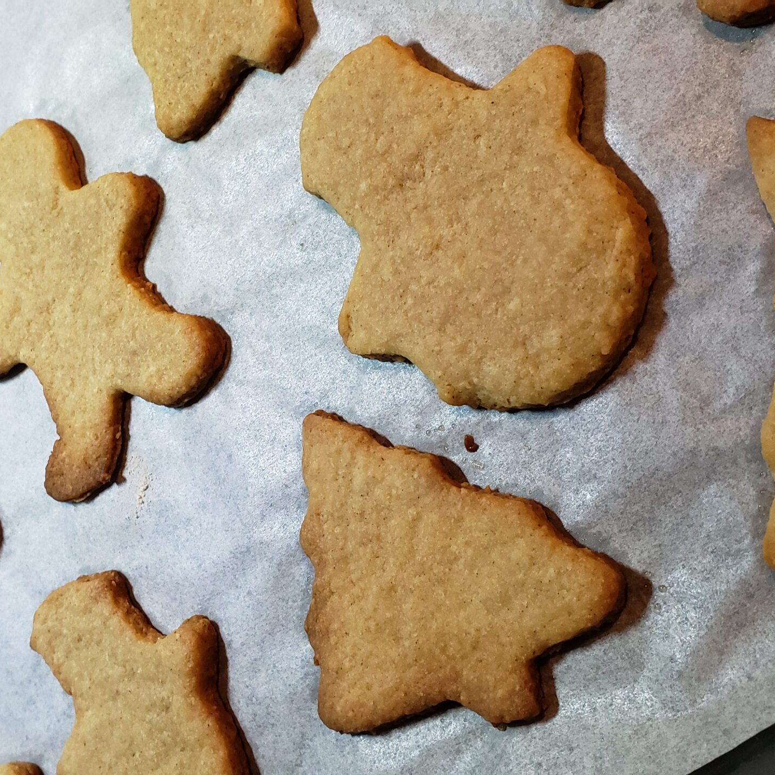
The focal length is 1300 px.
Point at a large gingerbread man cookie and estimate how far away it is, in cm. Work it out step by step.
Location: (81, 302)
Edge pixels: (32, 120), (112, 476)
Apparent size = √((112 - 32)² + (476 - 120)²) = 365 px
Physical size ≈ 7.6 cm
Distance from the camera = focal length · physical size / apparent size = 1300 · 7.6 / 365 = 27.1 cm
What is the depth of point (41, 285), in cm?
27.9
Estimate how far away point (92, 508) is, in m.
0.273
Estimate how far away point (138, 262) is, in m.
0.272
